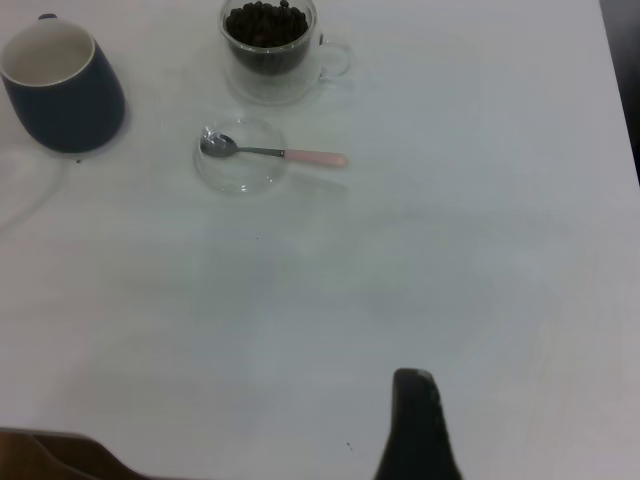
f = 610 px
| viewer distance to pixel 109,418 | 450 mm |
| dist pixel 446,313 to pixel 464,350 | 33 mm |
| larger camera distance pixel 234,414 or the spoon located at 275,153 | The spoon located at 275,153 |
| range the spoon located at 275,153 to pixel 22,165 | 229 mm |
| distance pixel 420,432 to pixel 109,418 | 401 mm |
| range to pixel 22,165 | 556 mm |
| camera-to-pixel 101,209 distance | 535 mm |
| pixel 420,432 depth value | 98 mm |
